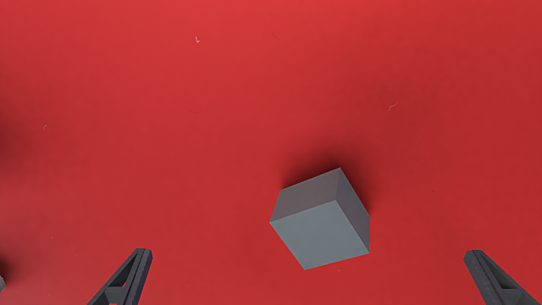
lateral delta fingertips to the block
It comes to 1.5 cm right.
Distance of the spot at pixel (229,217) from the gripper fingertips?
It's 14.1 cm.
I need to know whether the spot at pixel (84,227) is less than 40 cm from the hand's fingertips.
yes
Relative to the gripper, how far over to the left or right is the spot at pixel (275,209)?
Around 0.9 cm left.
